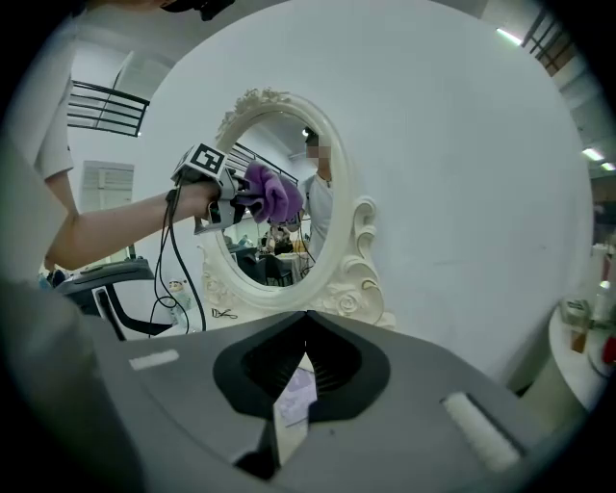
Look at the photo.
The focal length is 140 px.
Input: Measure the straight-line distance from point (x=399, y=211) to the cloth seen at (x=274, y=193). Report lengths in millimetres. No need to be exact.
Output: About 291 millimeters
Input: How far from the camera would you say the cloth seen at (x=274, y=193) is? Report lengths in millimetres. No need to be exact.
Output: About 330 millimeters
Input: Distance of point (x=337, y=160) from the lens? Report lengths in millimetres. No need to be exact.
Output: About 289 millimeters
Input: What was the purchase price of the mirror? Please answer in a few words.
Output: The photo cannot show that.
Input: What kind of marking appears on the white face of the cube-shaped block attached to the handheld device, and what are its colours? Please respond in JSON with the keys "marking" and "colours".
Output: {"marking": "square fiducial-style pattern", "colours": ["black", "white"]}
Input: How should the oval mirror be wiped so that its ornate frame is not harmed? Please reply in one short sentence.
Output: Wipe the glass gently with a soft cloth and avoid pressing on the carved frame.
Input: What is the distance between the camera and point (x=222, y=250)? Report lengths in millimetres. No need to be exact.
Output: About 494 millimeters
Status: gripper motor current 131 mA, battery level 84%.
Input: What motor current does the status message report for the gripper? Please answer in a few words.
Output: 131 mA.
